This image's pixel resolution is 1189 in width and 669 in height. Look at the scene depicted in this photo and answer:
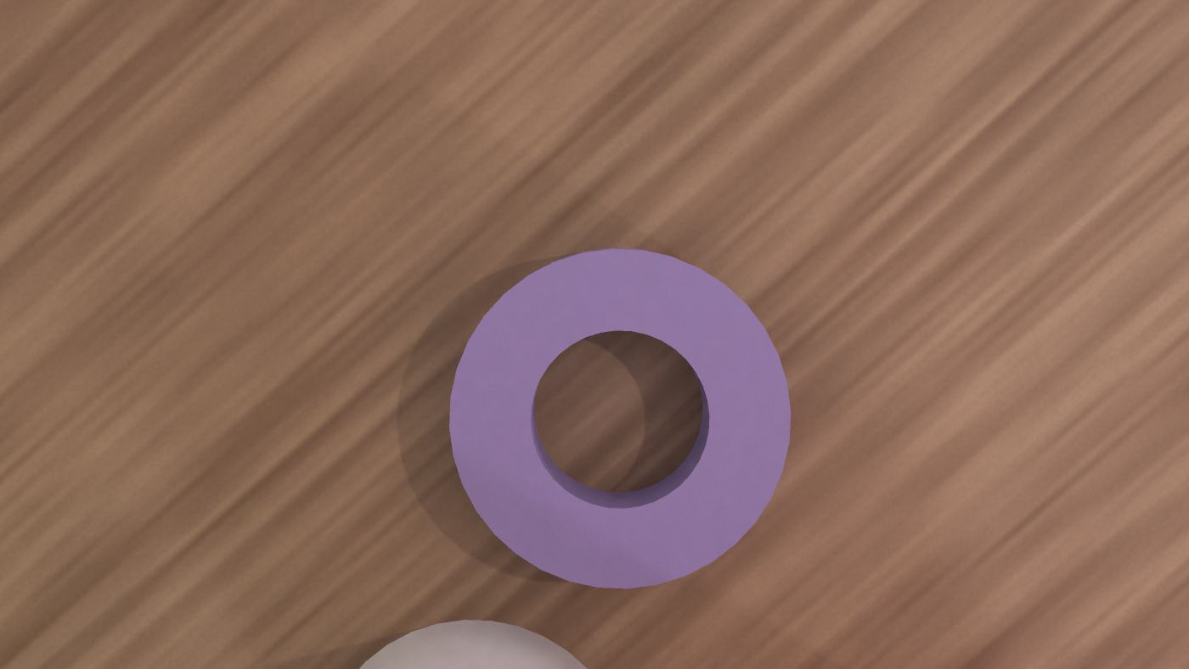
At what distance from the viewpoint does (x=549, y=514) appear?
310 millimetres

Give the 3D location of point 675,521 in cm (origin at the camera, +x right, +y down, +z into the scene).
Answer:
(1.5, 3.4, 31.0)

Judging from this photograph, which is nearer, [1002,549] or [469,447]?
[469,447]

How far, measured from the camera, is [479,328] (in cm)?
30.8

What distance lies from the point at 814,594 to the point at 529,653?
57 millimetres

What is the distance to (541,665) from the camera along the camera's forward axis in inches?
12.16

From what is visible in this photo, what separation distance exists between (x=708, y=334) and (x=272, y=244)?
0.278 feet

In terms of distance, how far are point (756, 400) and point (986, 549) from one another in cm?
5.8

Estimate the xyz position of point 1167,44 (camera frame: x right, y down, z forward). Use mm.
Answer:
(107, -54, 324)

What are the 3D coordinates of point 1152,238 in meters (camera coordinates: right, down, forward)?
(0.105, -0.018, 0.326)

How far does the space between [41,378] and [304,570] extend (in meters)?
0.062

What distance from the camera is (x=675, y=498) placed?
310mm

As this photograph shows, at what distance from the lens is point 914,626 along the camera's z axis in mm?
330

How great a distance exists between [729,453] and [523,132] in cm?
7.2

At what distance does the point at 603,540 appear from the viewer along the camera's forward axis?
0.310 meters

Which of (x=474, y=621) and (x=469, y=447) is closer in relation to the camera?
(x=469, y=447)

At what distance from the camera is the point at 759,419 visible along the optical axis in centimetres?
30.9

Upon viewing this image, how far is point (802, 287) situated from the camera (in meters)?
0.327

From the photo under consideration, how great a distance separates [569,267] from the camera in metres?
0.307

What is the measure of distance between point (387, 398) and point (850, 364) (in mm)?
88
